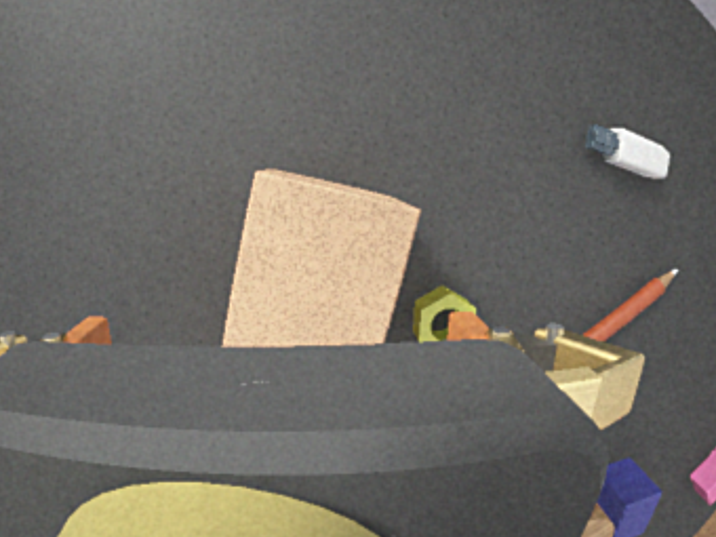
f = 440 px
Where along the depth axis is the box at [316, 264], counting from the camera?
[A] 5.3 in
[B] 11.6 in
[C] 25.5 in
A
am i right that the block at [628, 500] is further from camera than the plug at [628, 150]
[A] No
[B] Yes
B
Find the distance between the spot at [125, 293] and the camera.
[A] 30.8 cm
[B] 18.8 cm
B
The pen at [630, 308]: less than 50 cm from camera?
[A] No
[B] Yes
B
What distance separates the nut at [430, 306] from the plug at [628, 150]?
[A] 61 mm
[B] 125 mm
B
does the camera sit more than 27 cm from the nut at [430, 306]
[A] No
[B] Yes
A
